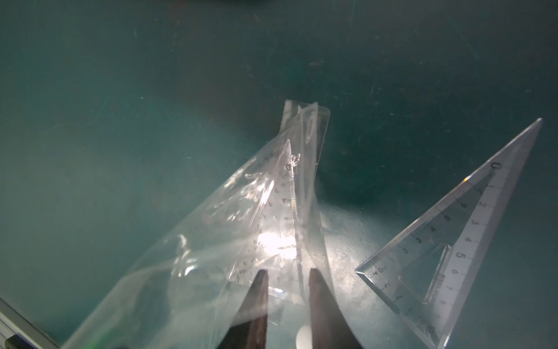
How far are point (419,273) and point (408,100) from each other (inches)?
3.9 inches
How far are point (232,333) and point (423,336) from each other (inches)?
5.4 inches
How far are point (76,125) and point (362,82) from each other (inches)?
10.5 inches
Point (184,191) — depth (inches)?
6.6 inches
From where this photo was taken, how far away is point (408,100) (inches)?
4.4 inches
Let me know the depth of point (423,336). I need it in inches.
5.0 inches
